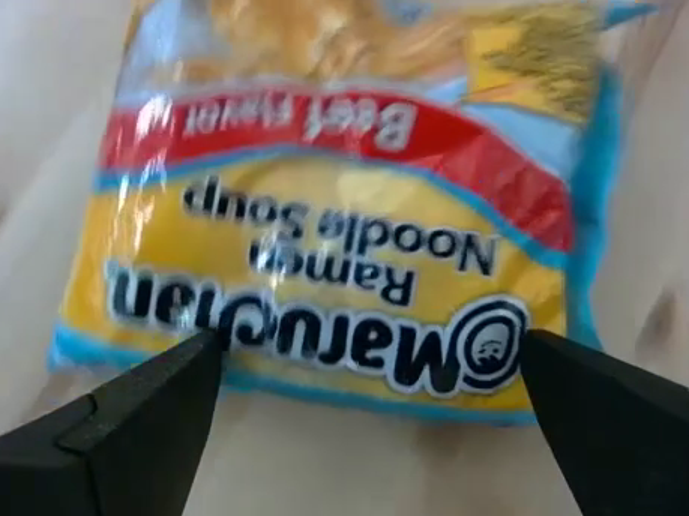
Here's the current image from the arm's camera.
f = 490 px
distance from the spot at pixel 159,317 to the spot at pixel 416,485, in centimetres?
8.4 cm.

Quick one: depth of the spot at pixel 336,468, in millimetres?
133 mm.

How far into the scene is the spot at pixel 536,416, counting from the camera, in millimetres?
102 mm.

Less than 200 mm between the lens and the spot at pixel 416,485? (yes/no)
Yes.

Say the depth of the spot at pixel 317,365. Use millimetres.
104 mm.

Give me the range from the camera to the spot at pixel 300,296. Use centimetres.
10.3 cm.

